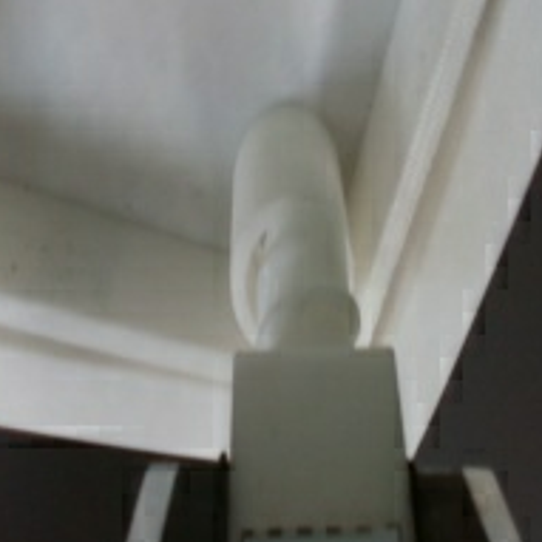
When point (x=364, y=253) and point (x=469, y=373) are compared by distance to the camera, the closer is point (x=364, y=253).
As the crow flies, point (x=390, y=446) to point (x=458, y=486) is 0.5 inches.
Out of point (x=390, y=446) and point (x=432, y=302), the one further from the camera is point (x=432, y=302).
